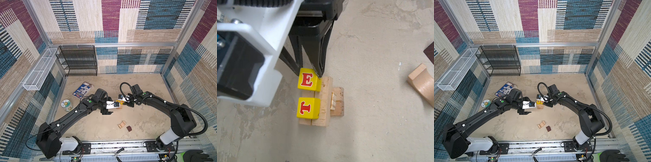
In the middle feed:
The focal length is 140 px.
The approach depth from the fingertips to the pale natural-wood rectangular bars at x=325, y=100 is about 13 cm.
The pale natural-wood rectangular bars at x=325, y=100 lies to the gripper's left.
